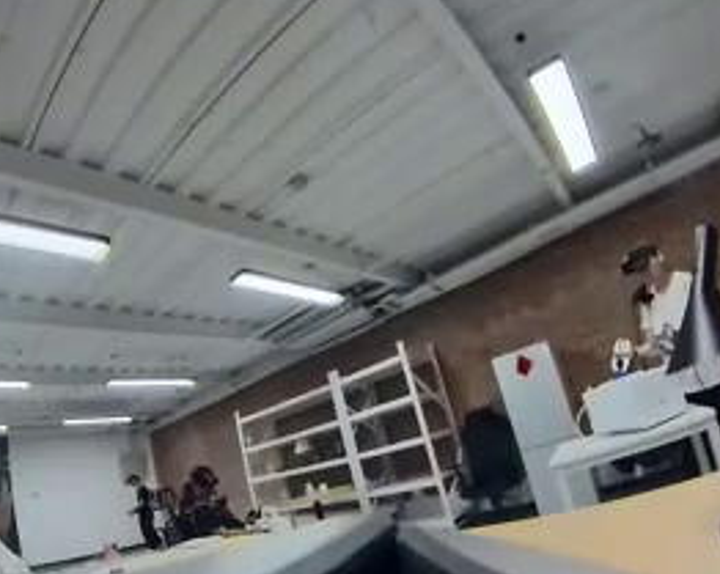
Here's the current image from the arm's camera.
How far is point (229,81) from where the picture was taken? No need to be exact.
around 2.0 meters
Let me know the depth of point (141,160). No need to be exact.
around 2.3 meters
Measure point (229,81) to point (523,251), straight line. No need to be exact.
around 3.1 meters
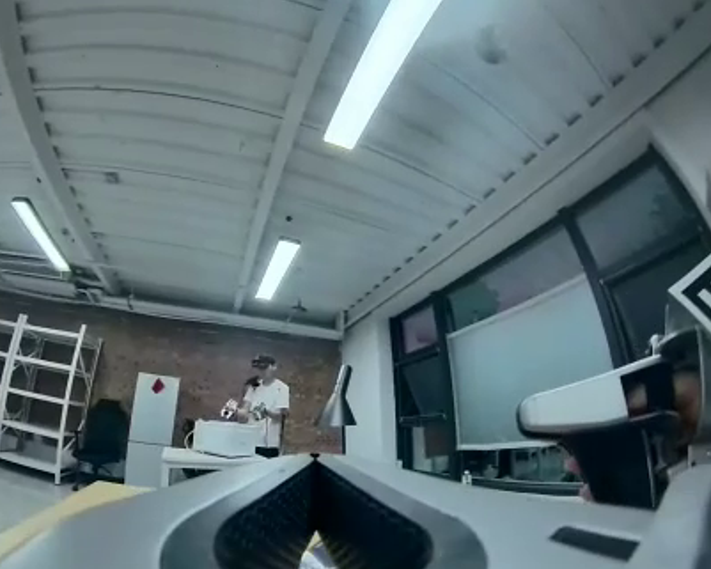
How far is point (477,245) from where the picture was taken? No need to be exact.
around 2.7 meters
Let me know the depth of point (185,280). No need to be exact.
around 3.3 meters
Measure point (181,303) to point (477,245), straight line. No need to be exact.
around 4.2 meters
